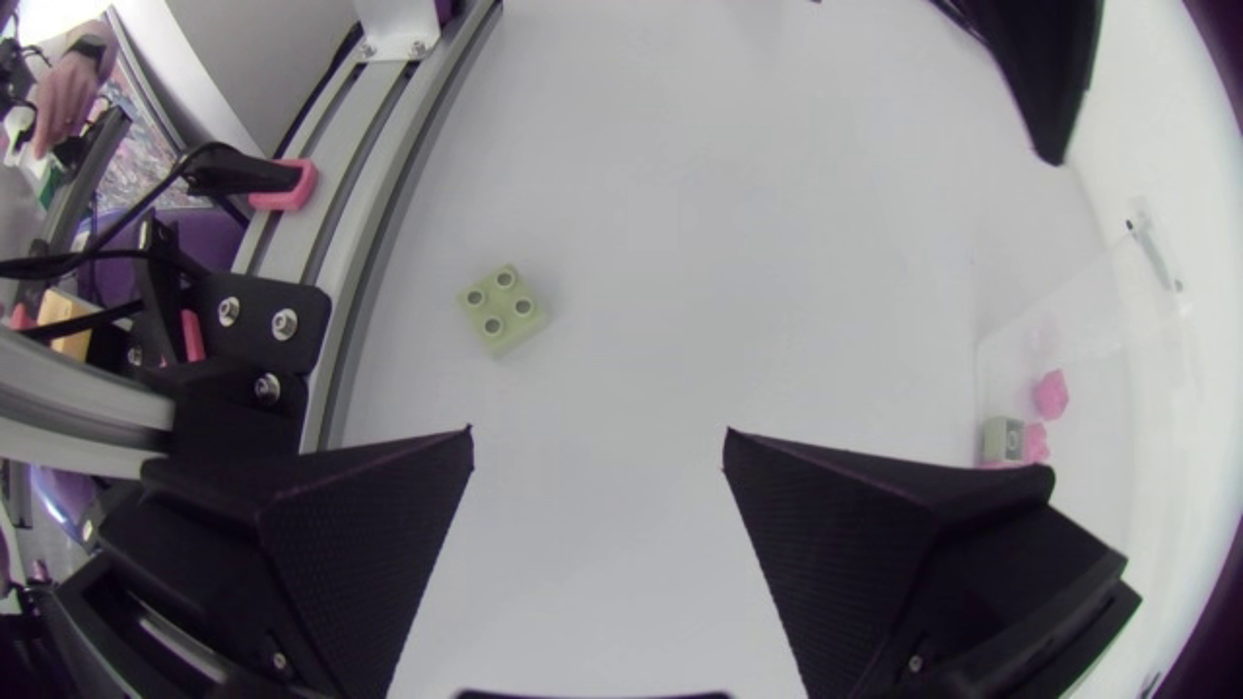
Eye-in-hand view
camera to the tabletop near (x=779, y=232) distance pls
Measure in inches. Roughly 9.7in from the viewpoint.
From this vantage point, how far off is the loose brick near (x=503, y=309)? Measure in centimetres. That's 19.6cm.
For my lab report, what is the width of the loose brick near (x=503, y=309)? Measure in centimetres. Approximately 3.0cm.
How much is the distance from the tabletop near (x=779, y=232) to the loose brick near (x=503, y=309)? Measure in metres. 0.166m or so.
